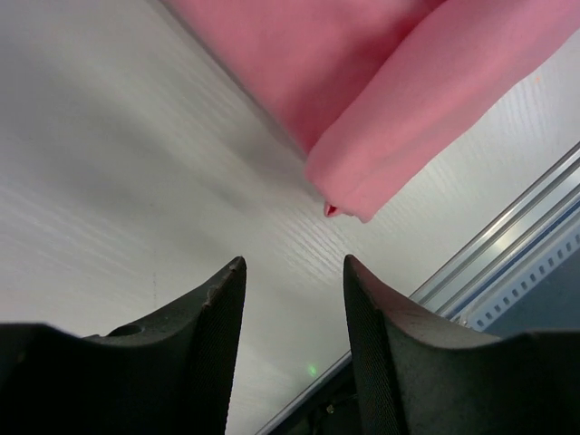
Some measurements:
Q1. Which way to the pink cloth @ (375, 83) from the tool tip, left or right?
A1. Easy: right.

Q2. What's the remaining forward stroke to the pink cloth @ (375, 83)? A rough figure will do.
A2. 6 cm.

